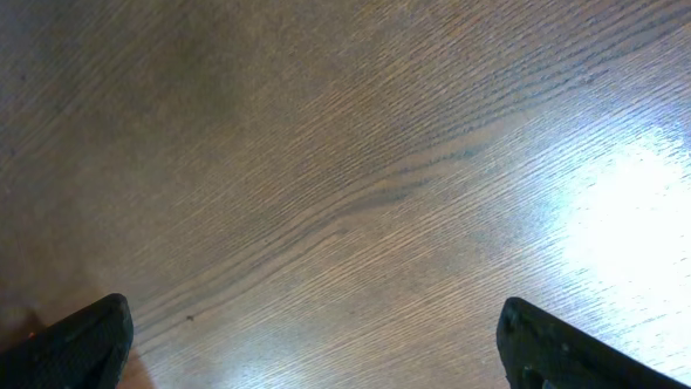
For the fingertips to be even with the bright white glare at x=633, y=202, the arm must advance 12.4 cm.
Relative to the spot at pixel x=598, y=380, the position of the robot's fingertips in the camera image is higher.
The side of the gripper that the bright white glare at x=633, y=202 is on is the right.
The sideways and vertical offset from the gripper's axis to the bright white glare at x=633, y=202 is 18.7 cm right and 3.4 cm down.
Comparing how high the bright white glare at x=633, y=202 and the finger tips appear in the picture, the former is higher.
